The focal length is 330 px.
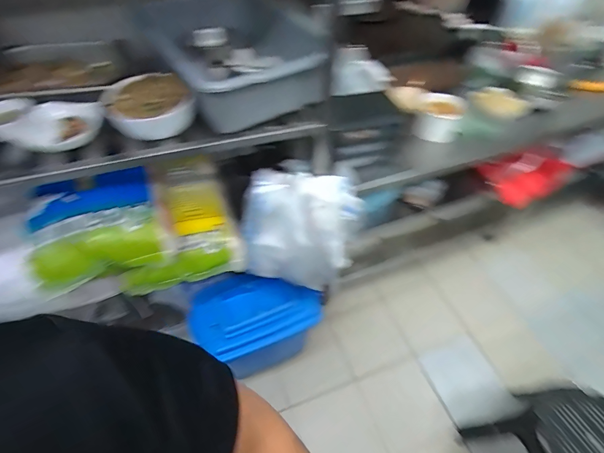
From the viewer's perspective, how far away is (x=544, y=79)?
49.76 inches

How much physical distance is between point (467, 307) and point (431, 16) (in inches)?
55.27

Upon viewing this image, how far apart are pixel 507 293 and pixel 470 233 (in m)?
0.34

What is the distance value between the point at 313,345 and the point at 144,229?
36.35 inches

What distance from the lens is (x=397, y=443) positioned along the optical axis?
130.1 centimetres

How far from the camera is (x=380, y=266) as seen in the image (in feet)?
5.31

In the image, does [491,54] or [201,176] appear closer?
[201,176]

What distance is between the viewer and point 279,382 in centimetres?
138.6

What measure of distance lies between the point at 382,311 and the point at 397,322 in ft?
0.28

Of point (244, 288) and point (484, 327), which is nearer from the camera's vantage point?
point (244, 288)

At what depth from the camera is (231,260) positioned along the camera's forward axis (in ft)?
3.55

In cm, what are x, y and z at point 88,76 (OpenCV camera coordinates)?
(-57.0, -40.0, 88.6)

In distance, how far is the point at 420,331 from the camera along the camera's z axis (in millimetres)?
1530

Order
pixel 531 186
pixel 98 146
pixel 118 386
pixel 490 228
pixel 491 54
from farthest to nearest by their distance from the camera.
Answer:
pixel 490 228 > pixel 531 186 > pixel 491 54 > pixel 98 146 > pixel 118 386

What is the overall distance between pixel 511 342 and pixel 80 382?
69.29 inches

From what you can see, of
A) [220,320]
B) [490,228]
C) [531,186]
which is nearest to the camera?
[220,320]

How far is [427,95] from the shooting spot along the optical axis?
1099 mm

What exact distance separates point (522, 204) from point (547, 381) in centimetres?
77.7

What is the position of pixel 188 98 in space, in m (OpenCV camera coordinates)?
(-0.251, -0.282, 0.733)

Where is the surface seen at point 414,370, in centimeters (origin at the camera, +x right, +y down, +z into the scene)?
(49.3, 63.1, 145.0)

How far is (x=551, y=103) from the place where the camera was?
45.96 inches

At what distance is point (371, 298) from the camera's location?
1.57 meters

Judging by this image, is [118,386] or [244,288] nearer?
[118,386]
